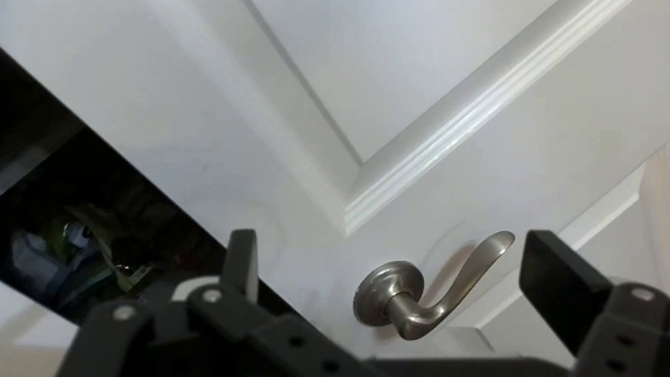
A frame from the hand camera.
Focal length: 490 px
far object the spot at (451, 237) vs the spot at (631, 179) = spot at (631, 179)
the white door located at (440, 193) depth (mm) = 405
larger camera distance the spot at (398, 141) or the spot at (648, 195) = spot at (648, 195)
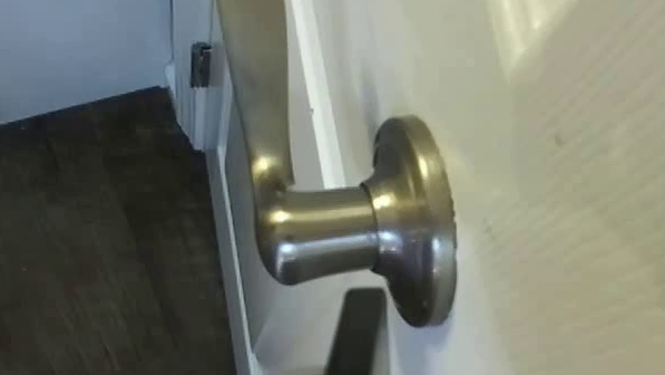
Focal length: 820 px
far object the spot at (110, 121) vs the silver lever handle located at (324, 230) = spot at (110, 121)
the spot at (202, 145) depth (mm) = 1215
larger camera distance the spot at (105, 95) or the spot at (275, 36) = spot at (105, 95)
